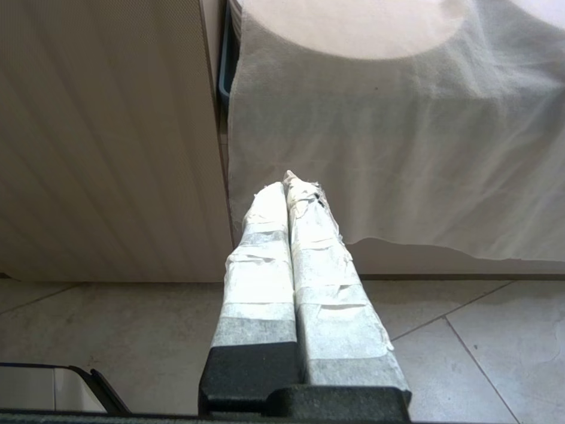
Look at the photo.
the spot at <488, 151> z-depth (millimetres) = 424
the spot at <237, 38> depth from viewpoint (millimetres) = 361
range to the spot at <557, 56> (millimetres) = 383
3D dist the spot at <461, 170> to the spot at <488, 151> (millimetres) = 34
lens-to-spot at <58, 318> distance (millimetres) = 697
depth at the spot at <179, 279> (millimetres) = 687
